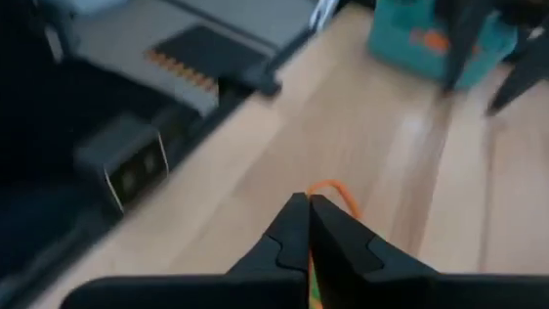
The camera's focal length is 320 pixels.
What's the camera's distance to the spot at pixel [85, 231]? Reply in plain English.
The spot at pixel [85, 231] sits 20 cm from the camera.
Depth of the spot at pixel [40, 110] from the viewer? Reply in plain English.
Judging by eye, the spot at pixel [40, 110] is 50 cm from the camera.
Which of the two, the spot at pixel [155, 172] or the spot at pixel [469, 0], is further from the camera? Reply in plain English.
Of the spot at pixel [155, 172] and the spot at pixel [469, 0], the one with the larger depth is the spot at pixel [155, 172].
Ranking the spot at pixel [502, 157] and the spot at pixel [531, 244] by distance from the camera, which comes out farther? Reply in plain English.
Between the spot at pixel [502, 157] and the spot at pixel [531, 244], the more distant from the lens is the spot at pixel [502, 157].
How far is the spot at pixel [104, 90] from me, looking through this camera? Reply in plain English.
The range from the camera to the spot at pixel [104, 90] is 54 cm.
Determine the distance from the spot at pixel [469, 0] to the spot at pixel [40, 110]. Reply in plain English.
The spot at pixel [469, 0] and the spot at pixel [40, 110] sit about 58 cm from each other.
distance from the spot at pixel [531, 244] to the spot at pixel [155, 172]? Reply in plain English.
distance from the spot at pixel [531, 244] to the spot at pixel [155, 172] is roughly 29 cm
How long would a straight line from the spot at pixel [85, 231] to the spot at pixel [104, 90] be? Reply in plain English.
The Euclidean distance from the spot at pixel [85, 231] to the spot at pixel [104, 90] measures 41 cm.
